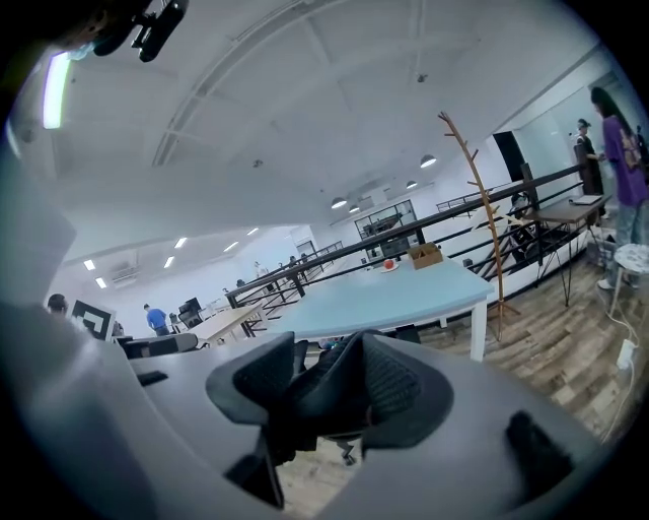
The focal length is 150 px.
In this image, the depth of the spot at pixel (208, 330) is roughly 1.41 meters.
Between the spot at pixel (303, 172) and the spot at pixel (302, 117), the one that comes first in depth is the spot at pixel (302, 117).
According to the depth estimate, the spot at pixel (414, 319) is 0.54 meters from the camera.
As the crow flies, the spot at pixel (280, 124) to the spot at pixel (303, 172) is 1.93 meters.
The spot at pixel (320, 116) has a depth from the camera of 2.46 meters.
